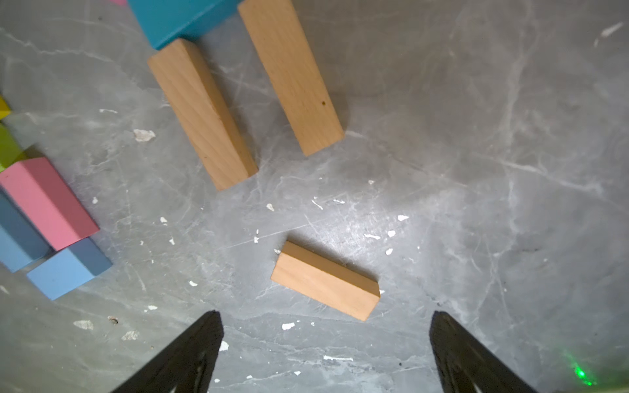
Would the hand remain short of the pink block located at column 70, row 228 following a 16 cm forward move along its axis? No
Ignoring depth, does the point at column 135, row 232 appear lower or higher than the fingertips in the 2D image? Higher
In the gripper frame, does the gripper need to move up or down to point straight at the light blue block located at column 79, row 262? Down
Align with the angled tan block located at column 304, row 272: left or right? Left
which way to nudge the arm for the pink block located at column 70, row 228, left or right Left
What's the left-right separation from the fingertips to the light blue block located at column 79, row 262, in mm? Left 190 mm
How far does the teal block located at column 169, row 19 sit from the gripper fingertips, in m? 0.158 m
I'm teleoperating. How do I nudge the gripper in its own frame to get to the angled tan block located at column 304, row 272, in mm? Left 12 mm, down 23 mm, forward 52 mm
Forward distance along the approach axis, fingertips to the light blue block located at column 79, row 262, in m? 0.069 m
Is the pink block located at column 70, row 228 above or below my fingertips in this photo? Above
